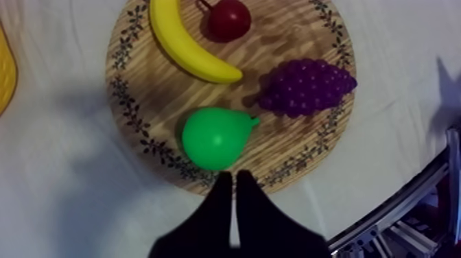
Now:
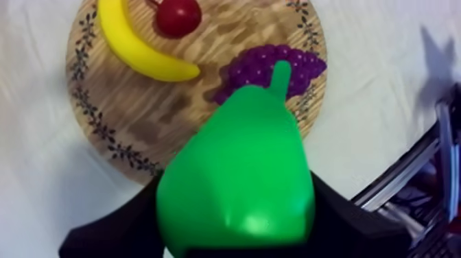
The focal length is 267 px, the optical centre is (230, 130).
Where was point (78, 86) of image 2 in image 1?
[118, 76]
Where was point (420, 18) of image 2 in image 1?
[437, 49]
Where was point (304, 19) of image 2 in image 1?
[338, 40]
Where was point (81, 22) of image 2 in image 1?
[129, 13]
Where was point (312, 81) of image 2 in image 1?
[343, 96]
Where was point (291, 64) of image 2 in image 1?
[329, 77]
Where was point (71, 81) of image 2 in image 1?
[110, 69]
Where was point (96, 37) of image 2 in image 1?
[143, 29]
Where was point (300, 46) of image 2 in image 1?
[334, 63]
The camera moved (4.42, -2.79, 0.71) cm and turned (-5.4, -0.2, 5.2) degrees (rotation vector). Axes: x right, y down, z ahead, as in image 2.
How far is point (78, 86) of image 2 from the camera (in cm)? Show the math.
In image 1: (118, 76)
Lens distortion: too large to triangulate
Depth ≈ 28.7 cm
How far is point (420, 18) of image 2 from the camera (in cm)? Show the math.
In image 1: (437, 49)
Lens distortion: too large to triangulate
Depth ≈ 37.0 cm
